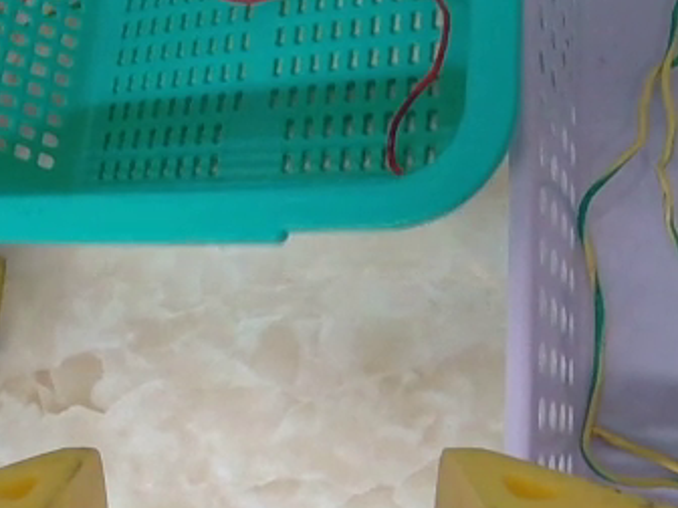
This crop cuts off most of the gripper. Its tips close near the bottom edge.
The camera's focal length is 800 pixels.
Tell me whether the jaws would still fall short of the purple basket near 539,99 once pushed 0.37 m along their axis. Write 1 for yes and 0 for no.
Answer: 0
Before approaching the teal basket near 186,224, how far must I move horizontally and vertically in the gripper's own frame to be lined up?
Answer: Left 0.02 m / down 0.04 m
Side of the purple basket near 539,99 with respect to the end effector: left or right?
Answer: Right
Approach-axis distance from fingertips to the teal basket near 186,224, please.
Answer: 0.14 m
